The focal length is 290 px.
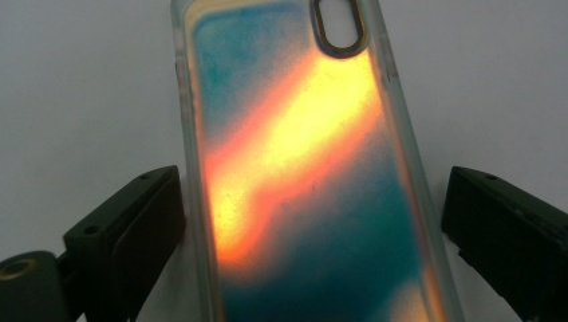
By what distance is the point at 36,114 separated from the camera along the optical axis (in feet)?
0.343

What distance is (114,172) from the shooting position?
0.100m

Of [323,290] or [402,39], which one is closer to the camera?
[323,290]

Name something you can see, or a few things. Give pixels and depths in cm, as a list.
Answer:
- case (302,176): 9.0 cm

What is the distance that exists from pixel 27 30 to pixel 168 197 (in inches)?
3.81

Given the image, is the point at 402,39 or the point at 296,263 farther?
the point at 402,39

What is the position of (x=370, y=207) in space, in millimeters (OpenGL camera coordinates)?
(26, -14, -88)

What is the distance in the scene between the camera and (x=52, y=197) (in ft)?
0.322

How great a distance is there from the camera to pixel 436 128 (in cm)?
10.2

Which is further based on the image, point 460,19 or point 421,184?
point 460,19

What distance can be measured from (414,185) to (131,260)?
0.079 meters

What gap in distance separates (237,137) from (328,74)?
41mm

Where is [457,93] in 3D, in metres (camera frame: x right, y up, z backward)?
(0.063, 0.025, -0.106)

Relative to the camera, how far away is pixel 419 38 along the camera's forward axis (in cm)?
11.1

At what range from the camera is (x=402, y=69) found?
108mm

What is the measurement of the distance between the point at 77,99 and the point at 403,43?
12.4 centimetres

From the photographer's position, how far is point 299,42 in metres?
0.109

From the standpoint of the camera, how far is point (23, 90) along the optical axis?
0.107m
